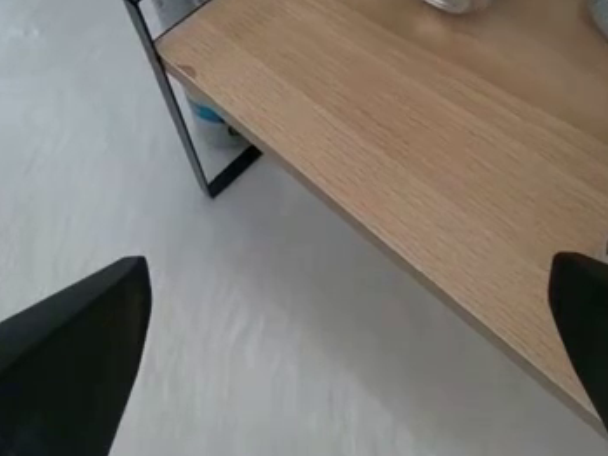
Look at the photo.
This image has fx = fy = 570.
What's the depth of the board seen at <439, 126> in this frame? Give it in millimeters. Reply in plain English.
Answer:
In camera coordinates, the board seen at <439, 126> has a depth of 230 mm.
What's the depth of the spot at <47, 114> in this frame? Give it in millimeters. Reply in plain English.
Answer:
In camera coordinates, the spot at <47, 114> has a depth of 422 mm.
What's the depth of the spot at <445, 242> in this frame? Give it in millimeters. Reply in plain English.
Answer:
In camera coordinates, the spot at <445, 242> has a depth of 210 mm.
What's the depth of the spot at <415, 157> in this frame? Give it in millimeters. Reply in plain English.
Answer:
In camera coordinates, the spot at <415, 157> has a depth of 225 mm.
